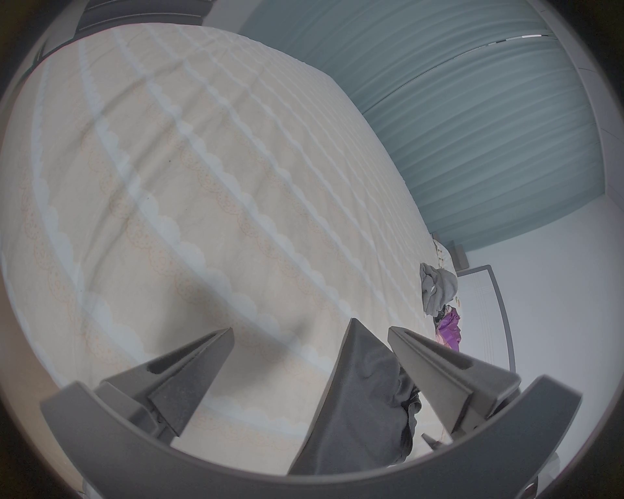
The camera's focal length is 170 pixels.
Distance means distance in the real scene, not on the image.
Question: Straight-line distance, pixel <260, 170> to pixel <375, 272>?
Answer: About 255 millimeters

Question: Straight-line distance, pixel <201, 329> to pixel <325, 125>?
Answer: About 462 millimeters

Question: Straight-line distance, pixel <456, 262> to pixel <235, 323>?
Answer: About 1912 millimeters

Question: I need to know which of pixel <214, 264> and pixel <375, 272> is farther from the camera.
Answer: Pixel <375, 272>

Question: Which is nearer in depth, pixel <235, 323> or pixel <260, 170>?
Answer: Pixel <235, 323>

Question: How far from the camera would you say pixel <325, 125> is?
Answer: About 361 millimeters

